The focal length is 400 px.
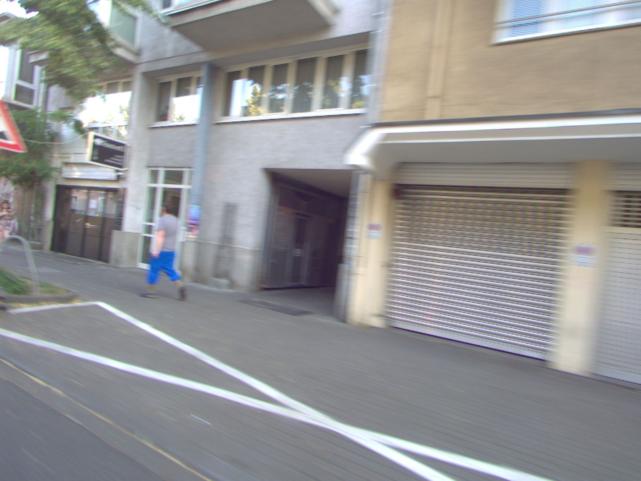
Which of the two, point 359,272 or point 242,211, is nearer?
point 359,272

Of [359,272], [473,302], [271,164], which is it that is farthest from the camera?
[271,164]

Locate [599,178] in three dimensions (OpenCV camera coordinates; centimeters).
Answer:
(400, -85, 568)

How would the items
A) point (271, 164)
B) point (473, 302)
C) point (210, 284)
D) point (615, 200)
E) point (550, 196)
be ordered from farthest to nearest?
point (210, 284) > point (271, 164) > point (473, 302) > point (550, 196) > point (615, 200)

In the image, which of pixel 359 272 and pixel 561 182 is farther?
pixel 359 272

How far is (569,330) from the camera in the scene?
5718 mm

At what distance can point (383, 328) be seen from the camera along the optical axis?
7.25 m

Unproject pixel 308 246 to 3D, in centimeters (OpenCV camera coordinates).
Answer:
(-34, 17, 1144)

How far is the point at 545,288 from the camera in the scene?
627 centimetres

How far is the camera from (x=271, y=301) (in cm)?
877

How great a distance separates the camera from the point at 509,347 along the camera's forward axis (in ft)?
21.2

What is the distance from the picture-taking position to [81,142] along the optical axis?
1290cm

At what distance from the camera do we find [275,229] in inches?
399

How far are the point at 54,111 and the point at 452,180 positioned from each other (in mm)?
13552

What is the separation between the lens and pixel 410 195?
24.7 feet

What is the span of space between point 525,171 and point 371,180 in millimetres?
2560

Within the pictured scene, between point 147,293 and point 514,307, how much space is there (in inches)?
260

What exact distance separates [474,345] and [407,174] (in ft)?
10.3

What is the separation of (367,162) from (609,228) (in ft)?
12.1

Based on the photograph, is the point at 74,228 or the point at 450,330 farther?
the point at 74,228

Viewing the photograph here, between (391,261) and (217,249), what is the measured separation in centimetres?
470

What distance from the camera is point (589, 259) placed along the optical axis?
5655 millimetres

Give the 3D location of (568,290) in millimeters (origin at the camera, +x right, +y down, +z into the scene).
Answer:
(3622, 696, 5756)
